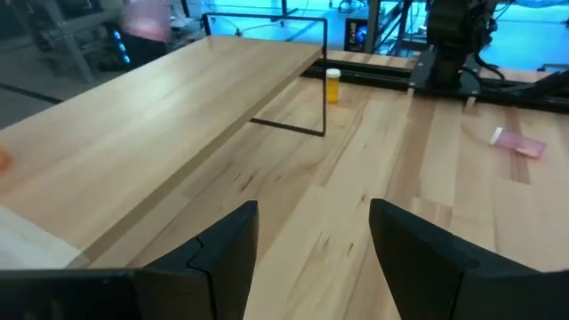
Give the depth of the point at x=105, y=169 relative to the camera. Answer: The camera is 20.8 centimetres from the point at x=105, y=169.
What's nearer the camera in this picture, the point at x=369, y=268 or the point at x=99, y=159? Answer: The nearer one is the point at x=99, y=159.
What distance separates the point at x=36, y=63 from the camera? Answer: The camera is 330.8 centimetres from the point at x=36, y=63.
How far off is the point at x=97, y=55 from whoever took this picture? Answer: About 297.7 centimetres from the camera.
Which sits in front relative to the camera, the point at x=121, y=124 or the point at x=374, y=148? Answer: The point at x=121, y=124, by the look of it.
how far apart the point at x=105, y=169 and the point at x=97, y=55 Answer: They're about 351.6 centimetres apart.
